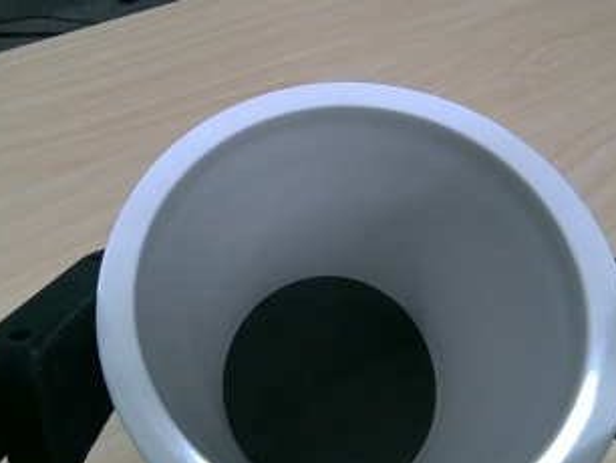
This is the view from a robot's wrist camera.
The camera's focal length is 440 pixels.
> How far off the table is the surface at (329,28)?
0.0 centimetres
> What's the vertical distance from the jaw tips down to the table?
6.9 centimetres
